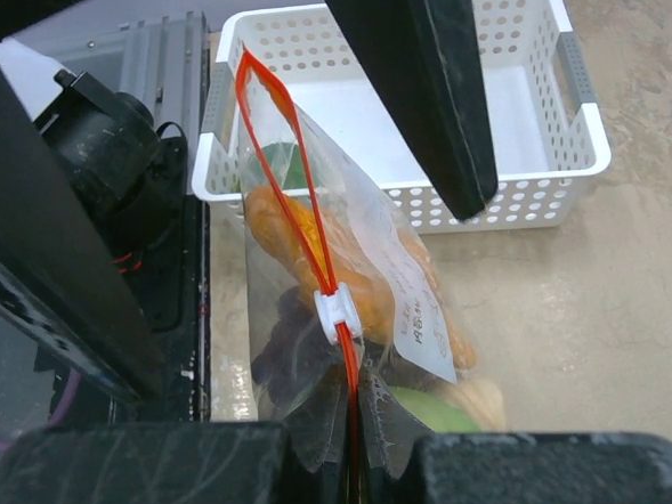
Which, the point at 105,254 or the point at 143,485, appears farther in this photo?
the point at 105,254

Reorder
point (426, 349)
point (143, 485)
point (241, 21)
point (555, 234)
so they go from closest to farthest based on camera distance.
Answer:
1. point (143, 485)
2. point (426, 349)
3. point (555, 234)
4. point (241, 21)

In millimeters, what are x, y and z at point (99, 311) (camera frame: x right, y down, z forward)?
(-37, 9, 78)

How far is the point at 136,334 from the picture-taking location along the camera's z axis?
0.086 metres

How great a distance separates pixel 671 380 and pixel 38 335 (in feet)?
1.268

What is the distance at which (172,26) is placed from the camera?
1.955ft

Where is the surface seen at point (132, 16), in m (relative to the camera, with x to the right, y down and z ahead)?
(-0.240, -0.279, 0.596)

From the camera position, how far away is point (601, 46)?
0.492 metres

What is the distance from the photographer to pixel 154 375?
85 millimetres

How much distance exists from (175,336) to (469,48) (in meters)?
0.372

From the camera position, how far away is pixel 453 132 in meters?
0.077

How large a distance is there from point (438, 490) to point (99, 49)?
677 mm

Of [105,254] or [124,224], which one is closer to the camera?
[105,254]

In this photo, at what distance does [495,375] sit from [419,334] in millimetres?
198

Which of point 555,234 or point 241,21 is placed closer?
point 555,234

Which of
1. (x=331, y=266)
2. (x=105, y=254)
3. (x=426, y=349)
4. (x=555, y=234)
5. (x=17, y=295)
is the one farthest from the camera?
(x=555, y=234)

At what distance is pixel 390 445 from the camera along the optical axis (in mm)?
82

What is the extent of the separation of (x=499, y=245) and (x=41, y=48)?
0.580 meters

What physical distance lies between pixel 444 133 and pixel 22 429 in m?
0.417

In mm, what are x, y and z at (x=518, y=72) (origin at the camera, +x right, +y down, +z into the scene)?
(182, -179, 483)

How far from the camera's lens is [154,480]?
1.26 inches

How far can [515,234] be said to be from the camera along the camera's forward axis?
1.318 ft

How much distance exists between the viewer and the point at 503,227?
0.393 m
